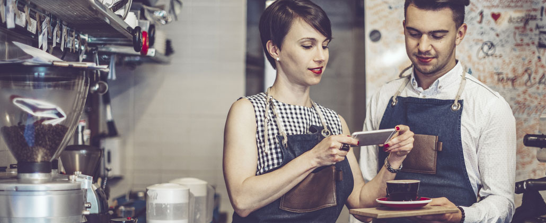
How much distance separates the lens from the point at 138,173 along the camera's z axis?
3764 millimetres

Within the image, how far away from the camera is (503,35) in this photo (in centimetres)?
315

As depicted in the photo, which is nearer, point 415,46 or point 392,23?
point 415,46

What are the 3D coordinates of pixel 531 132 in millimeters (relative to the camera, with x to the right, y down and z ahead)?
(1546, 125, 3099)

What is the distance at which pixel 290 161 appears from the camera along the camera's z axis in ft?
5.70

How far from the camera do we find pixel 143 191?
3.60 m

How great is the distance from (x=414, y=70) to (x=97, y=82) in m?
1.35

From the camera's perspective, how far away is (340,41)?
3973mm

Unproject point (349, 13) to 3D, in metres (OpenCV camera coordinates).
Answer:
(0.58, -0.75, 3.97)

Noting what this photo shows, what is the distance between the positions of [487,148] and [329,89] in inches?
79.3

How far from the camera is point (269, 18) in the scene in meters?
1.95

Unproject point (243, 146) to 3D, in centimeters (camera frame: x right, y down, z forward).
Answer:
(-10, 12, 178)

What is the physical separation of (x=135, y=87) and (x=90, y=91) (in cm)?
153

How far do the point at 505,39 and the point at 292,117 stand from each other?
1.87 meters

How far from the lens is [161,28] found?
12.1ft

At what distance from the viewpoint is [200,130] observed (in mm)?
3741

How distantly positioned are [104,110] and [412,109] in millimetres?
2020

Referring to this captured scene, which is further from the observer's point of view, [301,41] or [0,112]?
[301,41]

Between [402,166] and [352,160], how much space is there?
0.71 feet

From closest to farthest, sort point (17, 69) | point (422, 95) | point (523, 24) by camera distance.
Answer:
point (17, 69), point (422, 95), point (523, 24)

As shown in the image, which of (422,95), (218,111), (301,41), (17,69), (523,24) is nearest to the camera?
(17,69)

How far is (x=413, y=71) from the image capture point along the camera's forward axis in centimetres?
230

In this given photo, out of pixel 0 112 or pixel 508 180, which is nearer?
pixel 0 112
